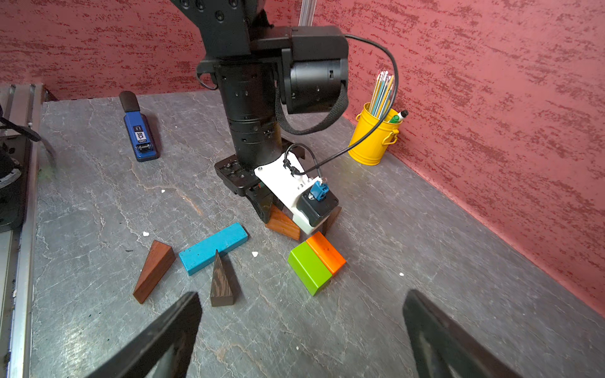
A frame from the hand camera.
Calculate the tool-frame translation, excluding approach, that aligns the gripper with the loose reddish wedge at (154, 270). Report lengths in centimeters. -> left by 17.4, down by 11.0
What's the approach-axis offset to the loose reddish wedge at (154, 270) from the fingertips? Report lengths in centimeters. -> 12.0
